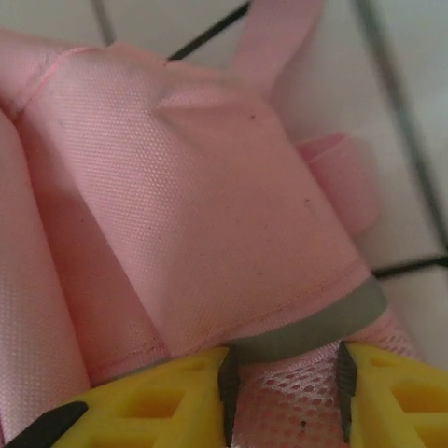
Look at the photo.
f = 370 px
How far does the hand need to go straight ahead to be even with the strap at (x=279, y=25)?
approx. 0.07 m
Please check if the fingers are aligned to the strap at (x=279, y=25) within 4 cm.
no
